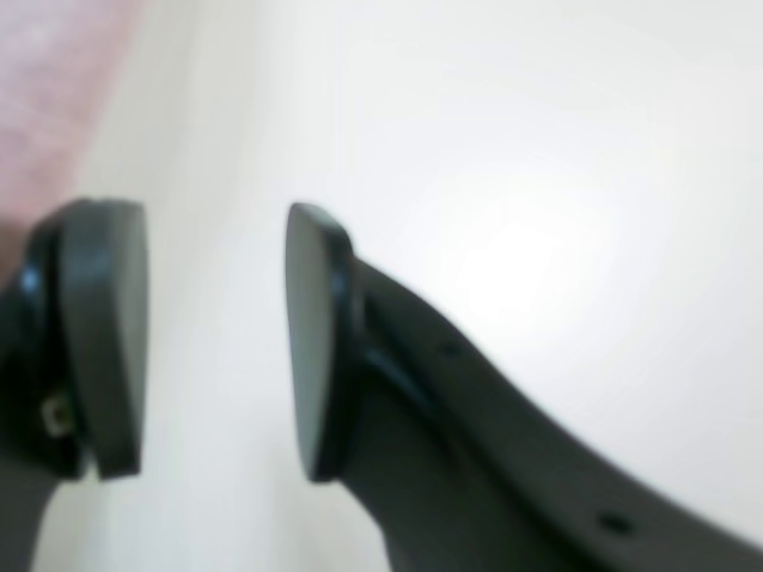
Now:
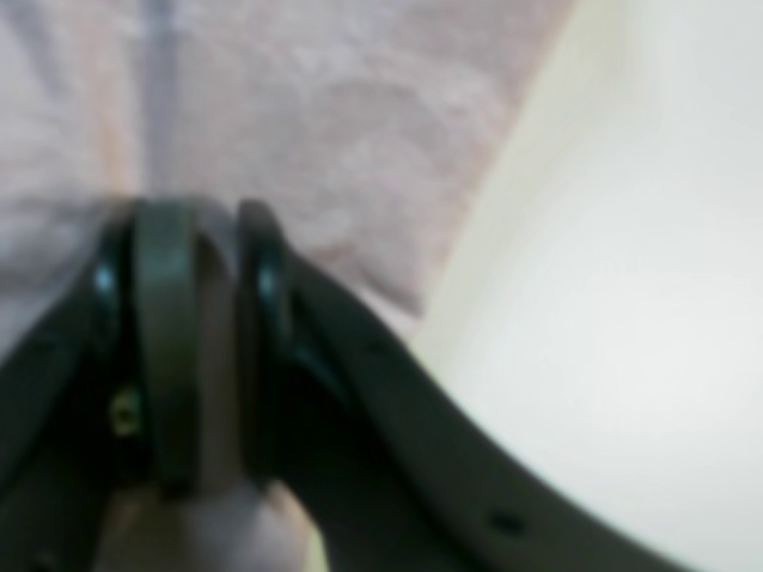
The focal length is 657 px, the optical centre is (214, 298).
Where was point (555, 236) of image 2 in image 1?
[117, 125]
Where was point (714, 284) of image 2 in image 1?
[257, 142]
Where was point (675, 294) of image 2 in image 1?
[226, 156]
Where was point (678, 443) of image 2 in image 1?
[255, 275]
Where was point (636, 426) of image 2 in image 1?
[218, 268]
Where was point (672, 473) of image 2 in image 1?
[256, 300]
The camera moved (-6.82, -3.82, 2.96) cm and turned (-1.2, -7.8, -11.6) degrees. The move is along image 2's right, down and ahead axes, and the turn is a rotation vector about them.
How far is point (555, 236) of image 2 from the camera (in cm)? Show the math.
Match in image 1: (117, 125)
Lens distortion: small
With the camera's turn undone = (117, 125) rotated by (1.2, 7.8, 11.6) degrees = (244, 105)
Parallax in x = 244 - 555 = -311 px
Pixels from centre = 244 - 214 = 30 px
Depth = (focal length · move right - pixels from centre · move ahead) / parallax = (657 · (-6.82) - 30 · 2.96) / (-311) = (-4480.74 - 88.8) / (-311) = -4569.54 / (-311) = 14.7 cm
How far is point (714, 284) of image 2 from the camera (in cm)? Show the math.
Match in image 1: (257, 142)
Lens distortion: small
With the camera's turn undone = (257, 142) rotated by (1.2, 7.8, 11.6) degrees = (381, 145)
Parallax in x = 381 - 714 = -333 px
Pixels from centre = 381 - 214 = 167 px
Depth = (focal length · move right - pixels from centre · move ahead) / parallax = (657 · (-6.82) - 167 · 2.96) / (-333) = (-4480.74 - 494.32) / (-333) = -4975.06 / (-333) = 14.9 cm
